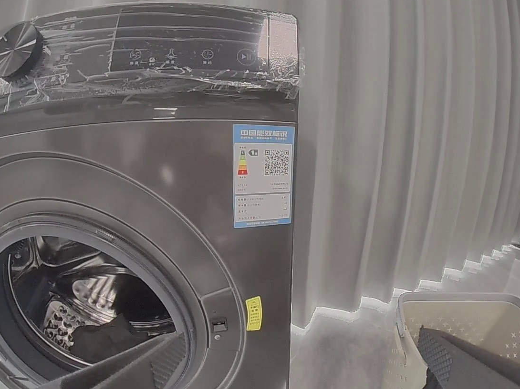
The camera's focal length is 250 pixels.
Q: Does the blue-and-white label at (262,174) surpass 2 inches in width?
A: yes
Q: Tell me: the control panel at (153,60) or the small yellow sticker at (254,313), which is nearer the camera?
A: the control panel
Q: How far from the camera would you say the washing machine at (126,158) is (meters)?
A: approximately 0.208 meters
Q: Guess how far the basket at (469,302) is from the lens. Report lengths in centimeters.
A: approximately 55.3 centimeters
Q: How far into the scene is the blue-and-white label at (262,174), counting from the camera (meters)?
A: approximately 0.261 meters
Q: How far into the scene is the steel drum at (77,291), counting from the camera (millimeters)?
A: approximately 472 millimeters
